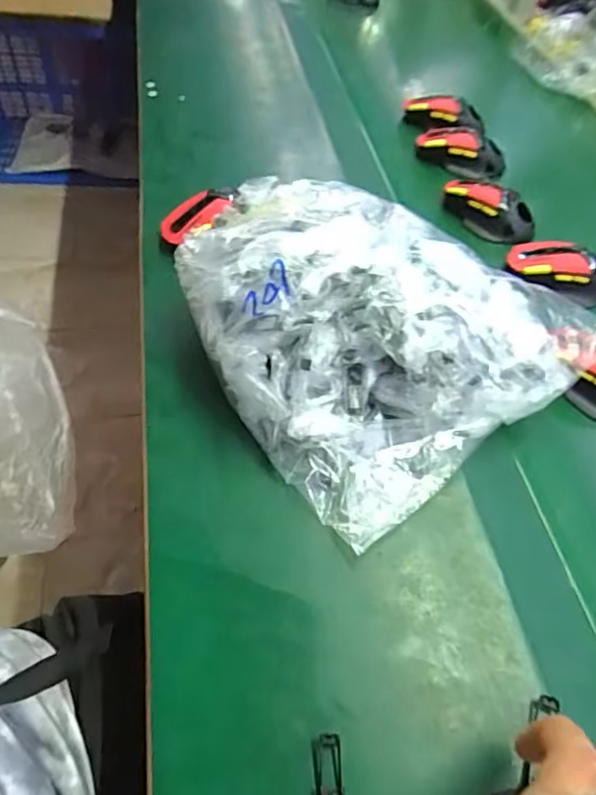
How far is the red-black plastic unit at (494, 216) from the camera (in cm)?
64.2
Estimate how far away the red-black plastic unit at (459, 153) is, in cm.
72.8
